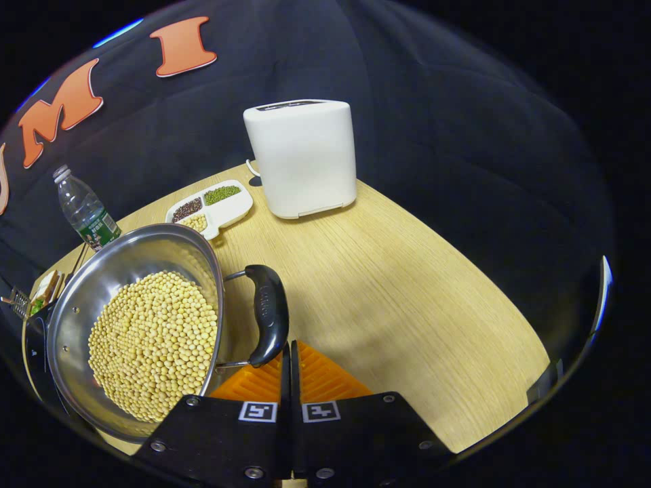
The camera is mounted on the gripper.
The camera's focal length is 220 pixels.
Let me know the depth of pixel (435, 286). Around 17.8 cm.
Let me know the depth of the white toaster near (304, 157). Around 20.8 cm.
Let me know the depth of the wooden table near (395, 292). Around 17.9 cm.
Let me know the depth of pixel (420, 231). Around 23.5 cm.
